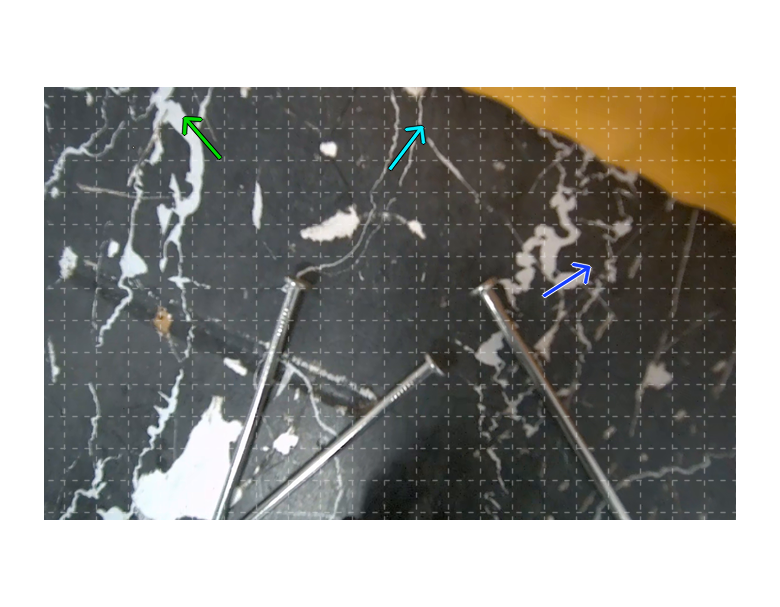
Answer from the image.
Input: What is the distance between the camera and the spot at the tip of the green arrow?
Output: 10.5 centimeters
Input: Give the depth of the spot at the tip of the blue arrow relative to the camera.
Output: 8.9 centimeters
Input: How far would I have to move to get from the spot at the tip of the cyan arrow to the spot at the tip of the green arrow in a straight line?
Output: 6.3 centimeters
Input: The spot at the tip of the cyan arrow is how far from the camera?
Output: 9.5 centimeters
